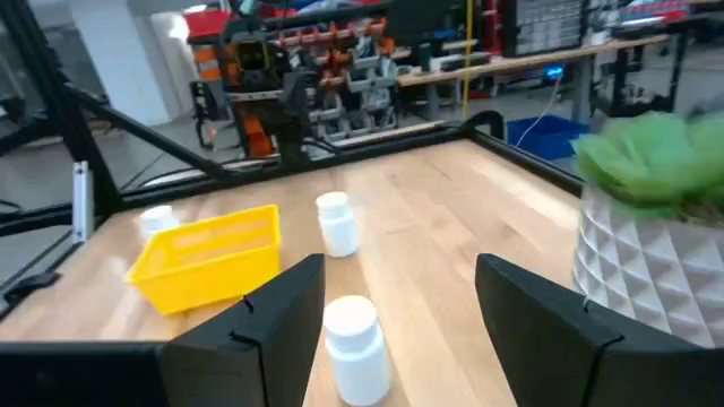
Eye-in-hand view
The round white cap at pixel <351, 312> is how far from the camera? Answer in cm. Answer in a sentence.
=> The camera is separated from the round white cap at pixel <351, 312> by 25 centimeters.
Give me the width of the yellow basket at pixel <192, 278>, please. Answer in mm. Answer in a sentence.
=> The real width of the yellow basket at pixel <192, 278> is roughly 148 millimeters.
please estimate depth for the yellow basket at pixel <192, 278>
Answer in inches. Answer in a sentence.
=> In this image, the depth of the yellow basket at pixel <192, 278> is roughly 14 inches.
